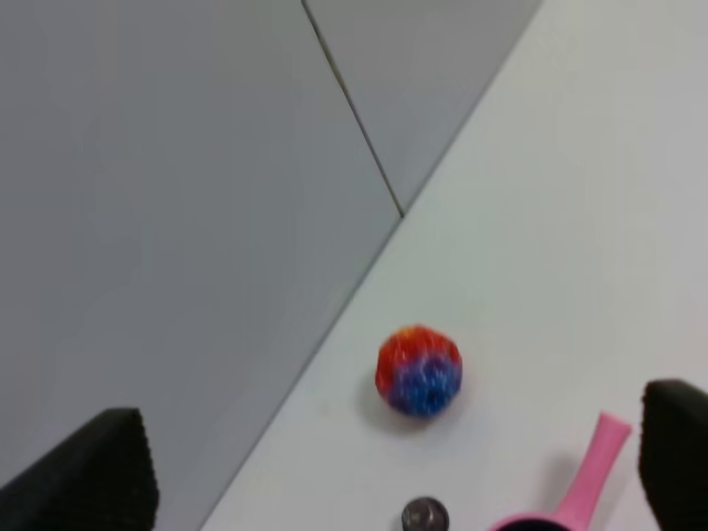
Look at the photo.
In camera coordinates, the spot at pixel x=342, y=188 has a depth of 21.9 inches.
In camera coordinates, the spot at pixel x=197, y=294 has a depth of 18.5 inches.
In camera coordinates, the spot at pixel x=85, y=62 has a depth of 14.4 inches.
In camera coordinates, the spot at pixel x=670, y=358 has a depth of 18.8 inches.
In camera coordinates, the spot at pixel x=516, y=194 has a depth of 23.4 inches.
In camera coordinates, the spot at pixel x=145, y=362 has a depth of 17.8 inches.
